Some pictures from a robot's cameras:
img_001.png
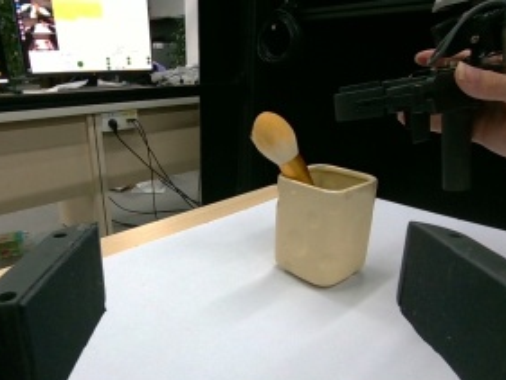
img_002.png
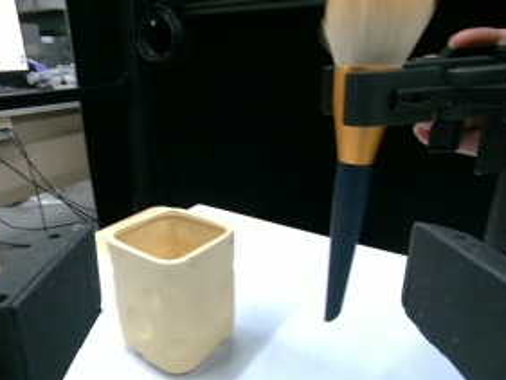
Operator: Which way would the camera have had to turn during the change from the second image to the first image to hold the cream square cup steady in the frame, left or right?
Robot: right
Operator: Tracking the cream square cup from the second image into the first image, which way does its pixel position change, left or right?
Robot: right
